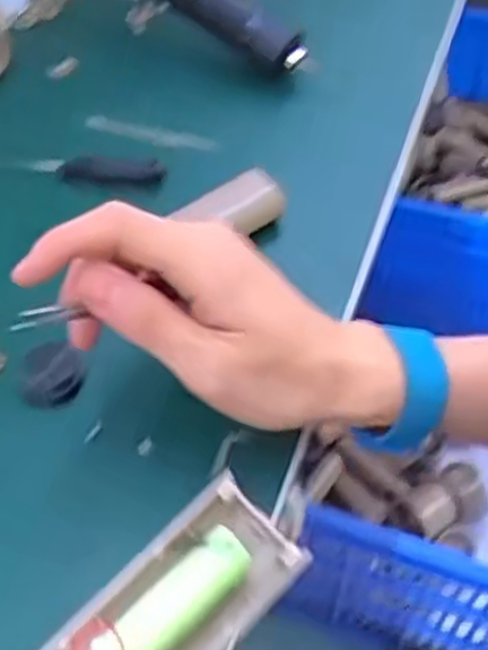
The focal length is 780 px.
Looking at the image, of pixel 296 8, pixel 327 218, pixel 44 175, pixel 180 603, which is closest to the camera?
pixel 180 603

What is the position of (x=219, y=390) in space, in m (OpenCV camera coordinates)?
(-0.009, 0.024, 0.292)

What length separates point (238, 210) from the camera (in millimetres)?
408

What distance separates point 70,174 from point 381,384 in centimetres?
22.0

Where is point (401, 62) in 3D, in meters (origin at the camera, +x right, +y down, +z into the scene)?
(0.215, -0.356, 1.040)

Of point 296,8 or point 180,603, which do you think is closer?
point 180,603

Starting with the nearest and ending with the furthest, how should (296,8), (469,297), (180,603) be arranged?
(180,603) → (296,8) → (469,297)

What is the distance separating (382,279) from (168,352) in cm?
69.8

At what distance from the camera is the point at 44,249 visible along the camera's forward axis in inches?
10.84

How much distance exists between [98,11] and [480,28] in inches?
31.59

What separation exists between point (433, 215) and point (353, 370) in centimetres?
66.1

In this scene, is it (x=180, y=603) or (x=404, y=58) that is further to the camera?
(x=404, y=58)

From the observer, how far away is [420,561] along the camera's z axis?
744 mm

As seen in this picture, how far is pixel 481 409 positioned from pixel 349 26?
69.0 cm

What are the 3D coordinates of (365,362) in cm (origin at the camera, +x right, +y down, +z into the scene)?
(4.9, 1.5, 32.1)

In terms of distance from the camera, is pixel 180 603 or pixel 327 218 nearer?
pixel 180 603

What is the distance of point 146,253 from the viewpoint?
279mm

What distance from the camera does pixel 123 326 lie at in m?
0.28

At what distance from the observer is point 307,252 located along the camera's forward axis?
2.169 ft

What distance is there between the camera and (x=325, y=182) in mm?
592

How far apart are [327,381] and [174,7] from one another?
29.9 cm

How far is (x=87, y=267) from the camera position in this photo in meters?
0.28

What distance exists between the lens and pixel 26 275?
0.28 meters
